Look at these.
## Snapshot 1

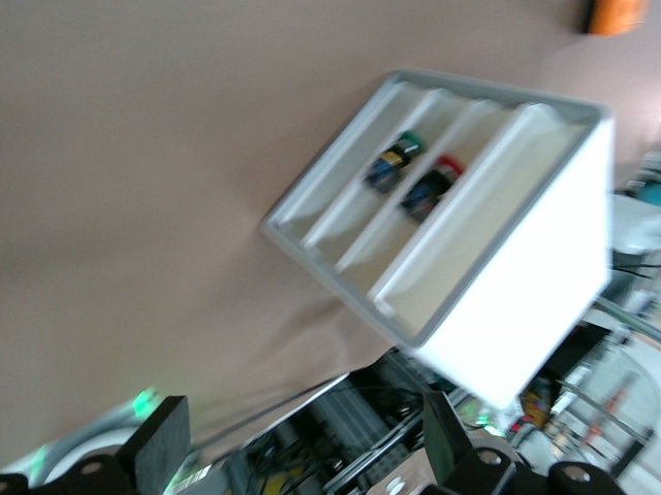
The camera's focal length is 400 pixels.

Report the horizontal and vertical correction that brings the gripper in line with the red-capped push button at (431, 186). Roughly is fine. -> 0.11 m to the right and 0.11 m up
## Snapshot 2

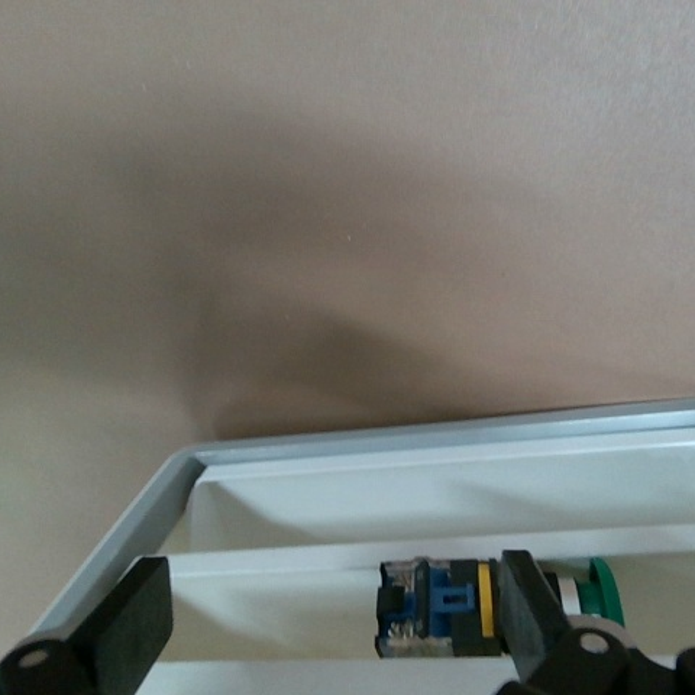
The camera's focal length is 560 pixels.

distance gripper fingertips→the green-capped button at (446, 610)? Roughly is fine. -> about 0.04 m
